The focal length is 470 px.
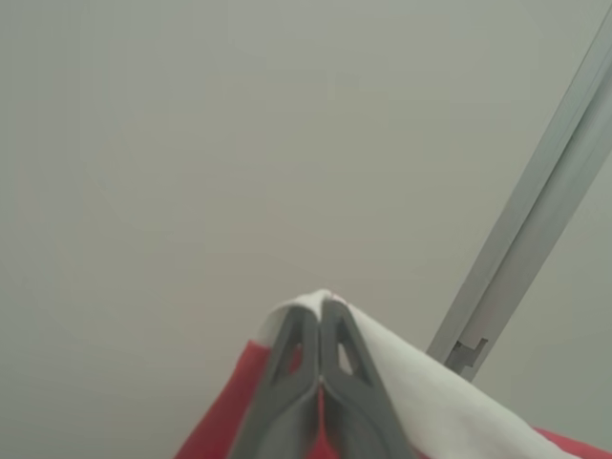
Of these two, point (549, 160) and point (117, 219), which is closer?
point (117, 219)

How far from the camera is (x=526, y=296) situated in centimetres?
44.3

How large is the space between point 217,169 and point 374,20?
0.150 m

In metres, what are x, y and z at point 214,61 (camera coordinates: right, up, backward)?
(-0.060, 0.109, -0.322)

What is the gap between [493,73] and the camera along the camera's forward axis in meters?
0.365

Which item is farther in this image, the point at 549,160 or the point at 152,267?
the point at 549,160

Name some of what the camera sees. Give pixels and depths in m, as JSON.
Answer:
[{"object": "metal rail", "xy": [577, 135], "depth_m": 0.403}]

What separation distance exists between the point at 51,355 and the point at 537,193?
42.4 centimetres

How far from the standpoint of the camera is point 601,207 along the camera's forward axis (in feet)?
1.401

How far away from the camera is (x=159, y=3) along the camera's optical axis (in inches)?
12.08

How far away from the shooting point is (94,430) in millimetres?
387

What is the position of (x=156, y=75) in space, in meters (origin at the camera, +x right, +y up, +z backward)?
(-0.097, 0.098, -0.318)

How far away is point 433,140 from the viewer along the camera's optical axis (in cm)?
37.1

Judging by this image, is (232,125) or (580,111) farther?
(580,111)

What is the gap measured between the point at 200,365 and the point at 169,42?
0.797 feet

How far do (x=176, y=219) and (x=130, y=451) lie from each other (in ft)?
0.717

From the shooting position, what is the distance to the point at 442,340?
441mm

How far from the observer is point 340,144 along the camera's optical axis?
0.357 meters
